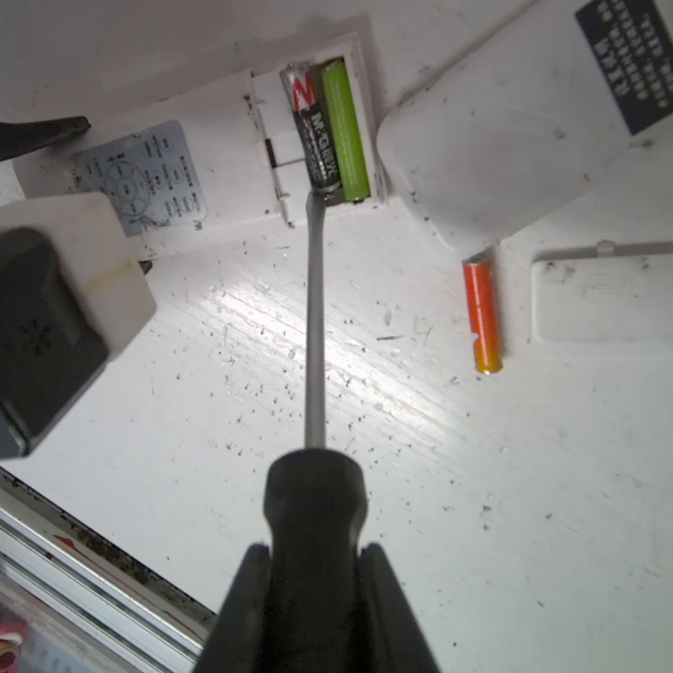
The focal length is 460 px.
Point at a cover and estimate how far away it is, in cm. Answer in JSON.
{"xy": [609, 293], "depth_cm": 15.6}
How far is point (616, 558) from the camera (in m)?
0.193
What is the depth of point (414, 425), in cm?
20.1
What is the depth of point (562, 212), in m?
0.158
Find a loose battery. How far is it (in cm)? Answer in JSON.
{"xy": [483, 312], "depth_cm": 16.8}
